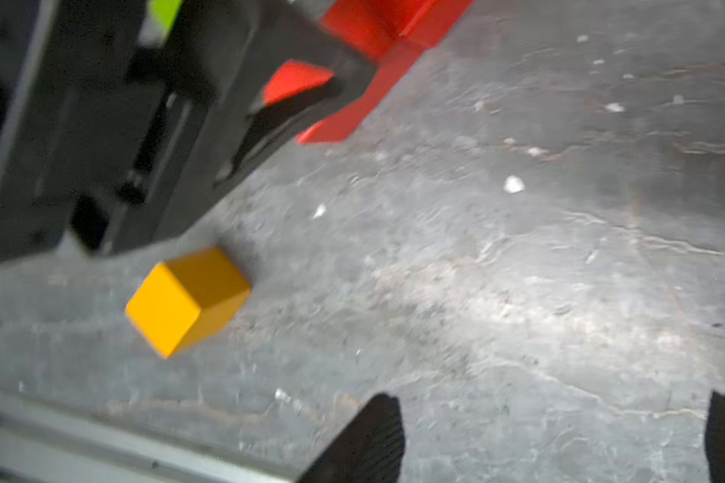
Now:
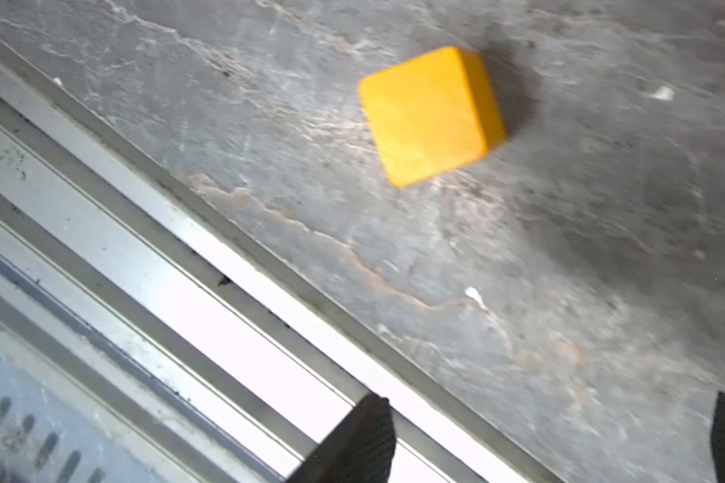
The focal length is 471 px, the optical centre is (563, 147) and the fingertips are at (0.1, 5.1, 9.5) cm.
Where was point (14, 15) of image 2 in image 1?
out of view
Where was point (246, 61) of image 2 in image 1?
[106, 319]
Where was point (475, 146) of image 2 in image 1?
[192, 311]
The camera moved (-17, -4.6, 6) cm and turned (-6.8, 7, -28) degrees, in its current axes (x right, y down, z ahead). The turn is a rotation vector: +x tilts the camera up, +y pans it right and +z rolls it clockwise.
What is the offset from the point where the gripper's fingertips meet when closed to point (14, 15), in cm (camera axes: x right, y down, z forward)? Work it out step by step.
In image 1: out of view, so can't triangulate
Estimated depth ≈ 16.7 cm
Right of the camera ≈ -19.5 cm
Down from the camera ≈ -4.4 cm
Offset = (right, down, depth) - fingertips = (-19.5, -4.4, 16.7) - (0.1, 5.1, 9.5) = (-19.6, -9.5, 7.2) cm
Between the fingers? no
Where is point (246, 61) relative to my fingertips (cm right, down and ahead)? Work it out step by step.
In image 1: (106, 319)
Lens distortion: small
With the camera's turn undone = (106, 319) rotated by (6.8, -7, 28) degrees = (-35, 2)
Parallax in x = -35 - 246 = -281 px
Pixels from centre = -35 - 563 = -598 px
Depth = (focal length × move right - pixels from centre × move ahead) / parallax = (471 × (-17) - (-598) × 6) / (-281) = (-8007 - (-3588)) / (-281) = -4419 / (-281) = 15.7 cm
Right of the camera ≈ -10.6 cm
Down from the camera ≈ -2.7 cm
Offset = (right, down, depth) - fingertips = (-10.6, -2.7, 15.7) - (0.1, 5.1, 9.5) = (-10.7, -7.8, 6.2) cm
Between the fingers? no
